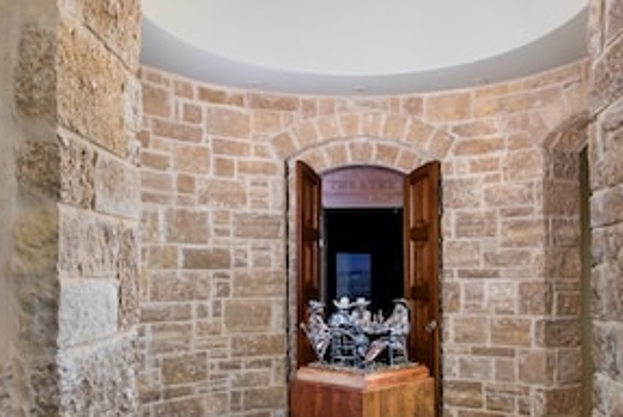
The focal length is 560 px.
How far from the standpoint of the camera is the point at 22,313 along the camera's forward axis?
109 centimetres

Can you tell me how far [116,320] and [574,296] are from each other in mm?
3649

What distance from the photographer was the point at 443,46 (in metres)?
4.03

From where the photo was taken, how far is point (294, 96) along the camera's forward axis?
4.70 meters

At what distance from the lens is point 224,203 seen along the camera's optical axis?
444 cm

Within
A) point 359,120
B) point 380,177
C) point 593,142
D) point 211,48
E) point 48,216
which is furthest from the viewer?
point 380,177

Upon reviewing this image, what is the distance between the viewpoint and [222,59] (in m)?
4.04

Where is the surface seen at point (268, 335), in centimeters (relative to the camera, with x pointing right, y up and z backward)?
(-33, -103, -446)

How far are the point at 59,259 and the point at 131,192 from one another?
1.21 ft

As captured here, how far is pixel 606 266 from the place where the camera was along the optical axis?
1252 mm

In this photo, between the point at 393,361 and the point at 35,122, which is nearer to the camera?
the point at 35,122

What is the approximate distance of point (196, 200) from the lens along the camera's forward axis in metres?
4.35

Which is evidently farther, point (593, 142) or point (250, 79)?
point (250, 79)

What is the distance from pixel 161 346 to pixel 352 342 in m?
1.84

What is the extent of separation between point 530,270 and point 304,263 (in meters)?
1.76

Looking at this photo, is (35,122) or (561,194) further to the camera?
(561,194)

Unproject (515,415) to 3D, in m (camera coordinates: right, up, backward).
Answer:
(1.54, -1.56, -3.93)

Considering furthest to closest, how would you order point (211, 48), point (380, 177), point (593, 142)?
point (380, 177) > point (211, 48) > point (593, 142)

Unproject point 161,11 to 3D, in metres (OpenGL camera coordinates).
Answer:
(-0.85, 1.12, -3.61)

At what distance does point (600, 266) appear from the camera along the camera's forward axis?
4.27 feet

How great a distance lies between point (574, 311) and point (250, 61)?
2.95 metres

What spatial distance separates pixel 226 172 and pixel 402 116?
1.45 m

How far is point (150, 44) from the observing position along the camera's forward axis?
3853 mm
